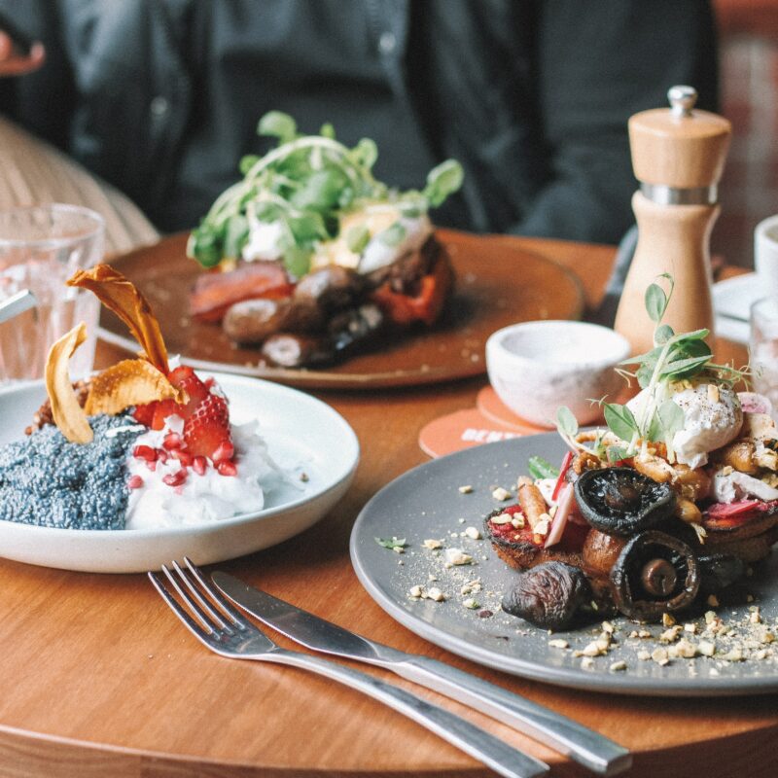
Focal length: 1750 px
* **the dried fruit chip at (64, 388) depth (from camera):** 83 centimetres
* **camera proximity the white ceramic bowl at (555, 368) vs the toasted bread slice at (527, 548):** The toasted bread slice
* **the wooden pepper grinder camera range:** 96 centimetres
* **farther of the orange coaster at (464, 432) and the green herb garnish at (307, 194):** The green herb garnish
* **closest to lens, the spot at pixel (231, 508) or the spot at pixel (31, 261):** The spot at pixel (231, 508)
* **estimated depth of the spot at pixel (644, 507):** 76 centimetres
